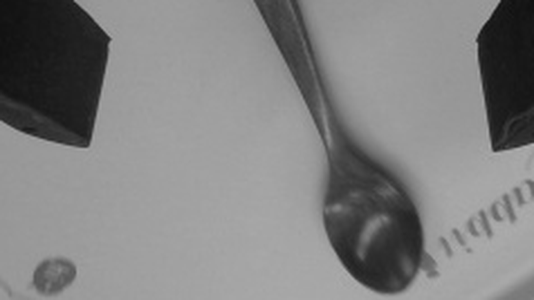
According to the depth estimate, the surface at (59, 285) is 10.9 inches from the camera.
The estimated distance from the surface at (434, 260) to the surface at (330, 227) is 2.4 inches.
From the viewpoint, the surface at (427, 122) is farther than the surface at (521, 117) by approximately 4.4 inches.
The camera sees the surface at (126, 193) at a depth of 9.3 inches.
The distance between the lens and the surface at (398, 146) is 8.0 inches.
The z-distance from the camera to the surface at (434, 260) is 9.4 inches.
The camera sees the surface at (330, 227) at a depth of 8.6 inches.
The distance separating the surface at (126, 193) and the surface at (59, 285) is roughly 3.1 inches.
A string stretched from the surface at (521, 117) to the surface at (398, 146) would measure 4.8 inches.
